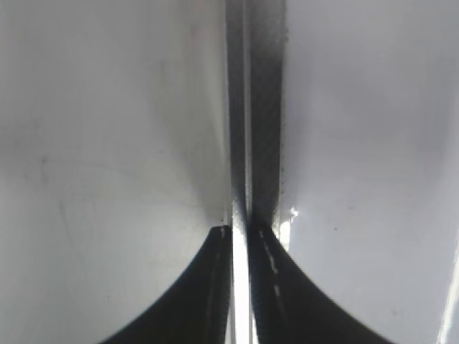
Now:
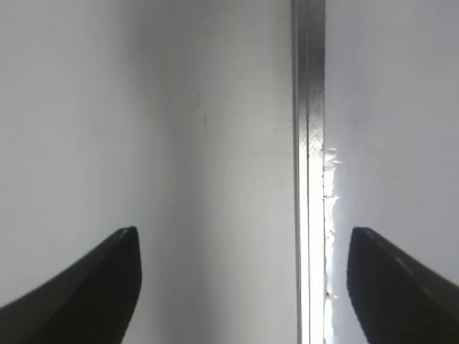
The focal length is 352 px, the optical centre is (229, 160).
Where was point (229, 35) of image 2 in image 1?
[85, 46]
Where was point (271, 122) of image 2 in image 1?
[184, 212]
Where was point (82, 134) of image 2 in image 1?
out of view
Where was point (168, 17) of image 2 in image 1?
out of view
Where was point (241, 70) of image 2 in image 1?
[117, 118]
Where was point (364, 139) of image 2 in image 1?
[352, 246]
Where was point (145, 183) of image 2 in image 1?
out of view
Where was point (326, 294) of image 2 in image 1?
out of view
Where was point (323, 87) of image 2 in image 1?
[281, 158]
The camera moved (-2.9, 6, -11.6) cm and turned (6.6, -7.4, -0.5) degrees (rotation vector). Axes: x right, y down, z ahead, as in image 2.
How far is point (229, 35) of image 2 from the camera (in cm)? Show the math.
Match in image 1: (85, 46)
Lens distortion: small
Without the rotation = (85, 46) rotated by (-6.6, 7.4, 0.5) degrees = (140, 92)
Disparity in x = 140 - 229 = -89 px
Pixels from centre = 140 - 229 = -89 px
Depth = (focal length * move right - pixels from centre * move ahead) / disparity = (352 * (-2.9) - (-89) * (-11.6)) / (-89) = (-1020.8 - 1032.4) / (-89) = -2053.2 / (-89) = 23.1 cm
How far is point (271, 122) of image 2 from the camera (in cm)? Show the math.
Match in image 1: (184, 212)
Lens distortion: small
Without the rotation = (184, 212) rotated by (-6.6, 7.4, 0.5) degrees = (229, 254)
Disparity in y = 254 - 122 = 132 px
Pixels from centre = 254 - 160 = 94 px
Depth = (focal length * move down - pixels from centre * move ahead) / disparity = (352 * 6 - 94 * (-11.6)) / 132 = (2112 - (-1090.4)) / 132 = 3202.4 / 132 = 24.3 cm
